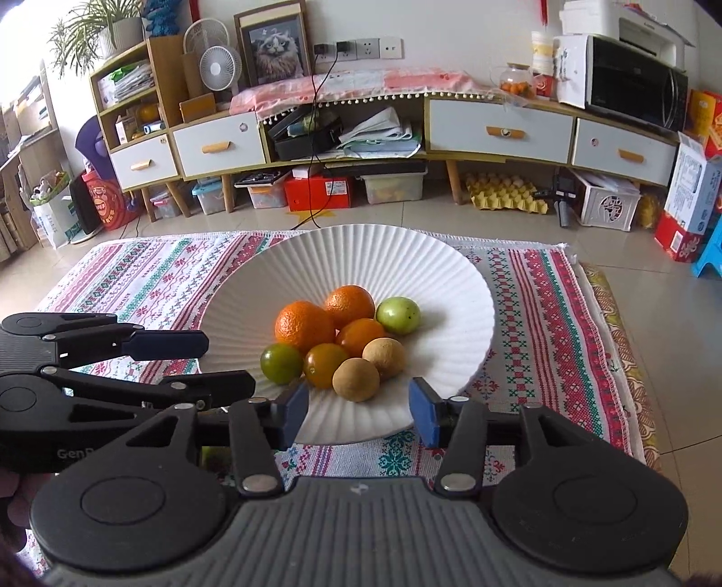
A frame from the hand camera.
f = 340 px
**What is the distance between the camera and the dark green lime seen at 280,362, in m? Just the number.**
0.201

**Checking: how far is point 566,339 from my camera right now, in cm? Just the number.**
22.6

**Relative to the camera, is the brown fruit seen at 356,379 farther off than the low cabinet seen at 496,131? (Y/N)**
N

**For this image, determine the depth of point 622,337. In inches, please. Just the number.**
8.8

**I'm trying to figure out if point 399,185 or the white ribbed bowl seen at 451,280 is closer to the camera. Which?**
white ribbed bowl seen at 451,280

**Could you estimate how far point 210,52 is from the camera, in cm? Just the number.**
87.9

